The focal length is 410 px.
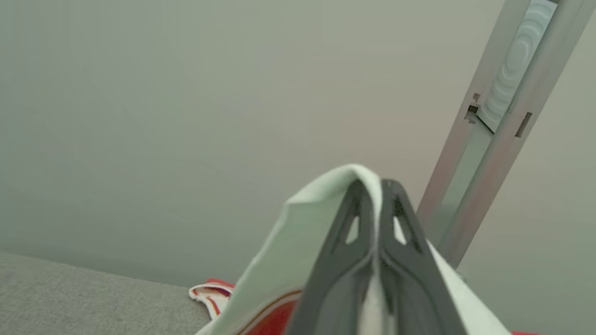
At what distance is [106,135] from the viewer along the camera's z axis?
522 millimetres

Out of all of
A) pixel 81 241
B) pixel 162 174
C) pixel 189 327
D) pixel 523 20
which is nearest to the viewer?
pixel 189 327

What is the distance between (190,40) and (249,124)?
11.3cm

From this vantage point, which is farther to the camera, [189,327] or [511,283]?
[511,283]

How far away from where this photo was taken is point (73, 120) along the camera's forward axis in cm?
51.6

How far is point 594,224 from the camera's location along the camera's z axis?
1.770ft

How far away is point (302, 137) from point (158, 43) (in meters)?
0.191

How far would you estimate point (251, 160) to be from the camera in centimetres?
52.7

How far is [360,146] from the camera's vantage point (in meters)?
0.513

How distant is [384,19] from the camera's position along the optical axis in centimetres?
44.4

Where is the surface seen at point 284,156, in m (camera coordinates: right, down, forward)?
(-0.016, -0.014, 0.523)

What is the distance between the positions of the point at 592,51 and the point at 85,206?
0.667 metres

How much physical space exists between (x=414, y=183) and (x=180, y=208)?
0.313 metres

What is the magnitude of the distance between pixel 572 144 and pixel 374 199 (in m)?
0.525

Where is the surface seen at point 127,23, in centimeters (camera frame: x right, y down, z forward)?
(-18.0, -15.5, 46.3)

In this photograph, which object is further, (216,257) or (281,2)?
(216,257)

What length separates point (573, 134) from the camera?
19.03 inches

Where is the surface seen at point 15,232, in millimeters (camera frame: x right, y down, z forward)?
(-372, 86, 585)

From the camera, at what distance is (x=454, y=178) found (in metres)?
0.528

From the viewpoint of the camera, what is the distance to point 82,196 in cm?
55.9

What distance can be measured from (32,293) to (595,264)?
0.704m

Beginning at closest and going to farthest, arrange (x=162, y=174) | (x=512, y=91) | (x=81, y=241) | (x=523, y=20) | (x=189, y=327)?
(x=189, y=327) → (x=523, y=20) → (x=512, y=91) → (x=162, y=174) → (x=81, y=241)

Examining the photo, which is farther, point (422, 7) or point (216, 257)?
point (216, 257)
